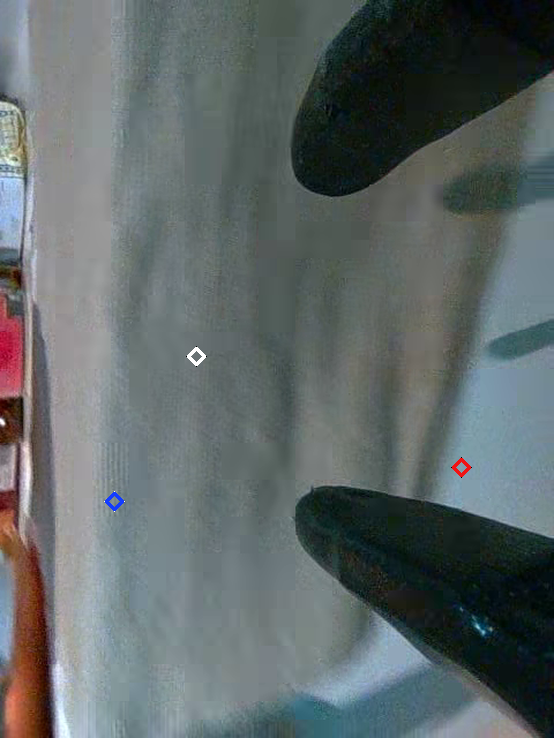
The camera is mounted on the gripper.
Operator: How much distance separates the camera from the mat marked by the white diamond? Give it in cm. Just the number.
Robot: 14.6
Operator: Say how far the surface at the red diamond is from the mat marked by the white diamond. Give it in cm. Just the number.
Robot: 17.9
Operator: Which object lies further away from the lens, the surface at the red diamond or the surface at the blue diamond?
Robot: surface at the red diamond
